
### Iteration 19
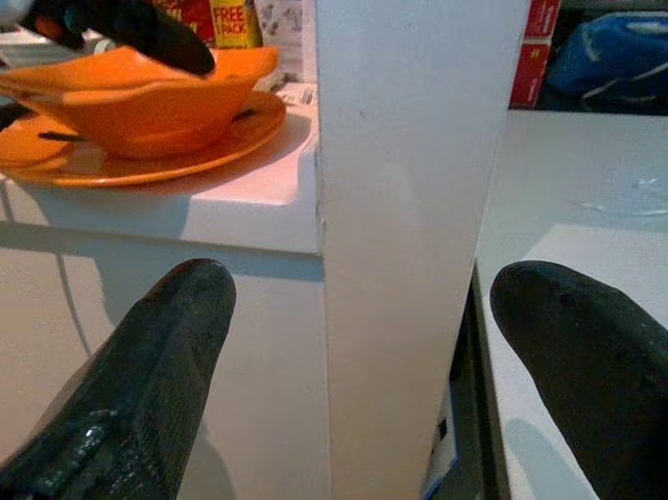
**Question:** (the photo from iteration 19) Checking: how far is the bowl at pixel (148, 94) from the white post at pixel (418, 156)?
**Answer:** 6 in.


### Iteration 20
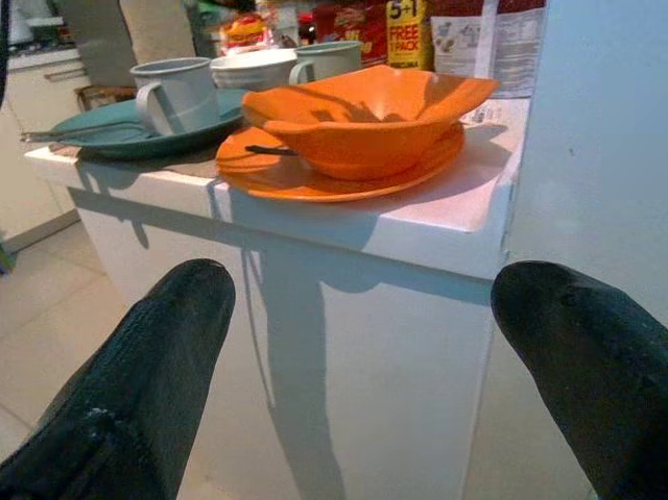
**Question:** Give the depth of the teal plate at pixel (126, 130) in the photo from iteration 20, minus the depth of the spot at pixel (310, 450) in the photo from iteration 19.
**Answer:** 4 in.

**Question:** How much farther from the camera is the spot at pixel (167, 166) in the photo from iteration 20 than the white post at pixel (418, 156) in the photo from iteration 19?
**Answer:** 7 in.

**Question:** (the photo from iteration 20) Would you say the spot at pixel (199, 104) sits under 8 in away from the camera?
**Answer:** No.

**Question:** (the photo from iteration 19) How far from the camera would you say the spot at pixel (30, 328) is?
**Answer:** 15 in.

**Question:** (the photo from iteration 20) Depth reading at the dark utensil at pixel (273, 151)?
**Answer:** 14 in.

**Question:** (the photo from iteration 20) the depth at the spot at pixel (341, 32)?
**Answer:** 24 in.

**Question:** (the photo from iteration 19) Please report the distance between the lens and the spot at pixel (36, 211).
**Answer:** 11 in.

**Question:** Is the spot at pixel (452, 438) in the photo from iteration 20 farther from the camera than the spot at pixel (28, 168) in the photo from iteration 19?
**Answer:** Yes.

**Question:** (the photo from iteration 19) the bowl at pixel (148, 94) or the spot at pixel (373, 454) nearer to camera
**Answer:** The bowl at pixel (148, 94).

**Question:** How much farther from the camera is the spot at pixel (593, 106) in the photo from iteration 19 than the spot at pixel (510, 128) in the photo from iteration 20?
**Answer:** 13 in.

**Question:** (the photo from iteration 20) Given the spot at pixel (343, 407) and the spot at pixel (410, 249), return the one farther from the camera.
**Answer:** The spot at pixel (343, 407).

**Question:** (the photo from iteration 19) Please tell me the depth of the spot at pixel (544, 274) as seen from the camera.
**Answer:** 3 in.

